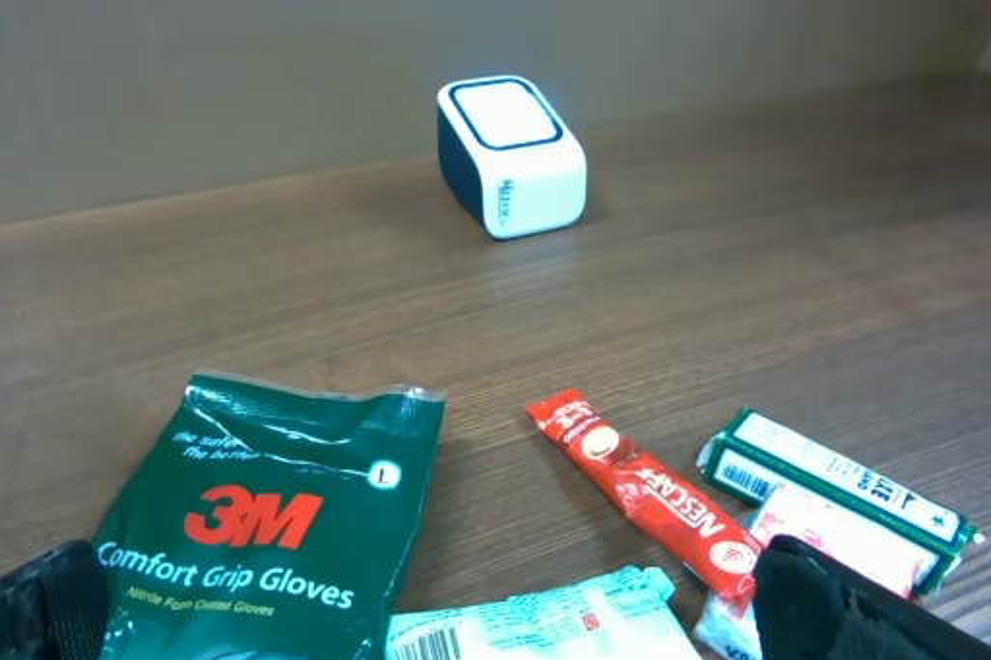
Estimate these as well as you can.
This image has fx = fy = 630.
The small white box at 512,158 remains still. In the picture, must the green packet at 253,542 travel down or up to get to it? Up.
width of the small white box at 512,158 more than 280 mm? Nope.
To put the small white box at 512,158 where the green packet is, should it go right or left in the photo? Left.
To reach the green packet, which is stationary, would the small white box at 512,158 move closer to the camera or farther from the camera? Closer.
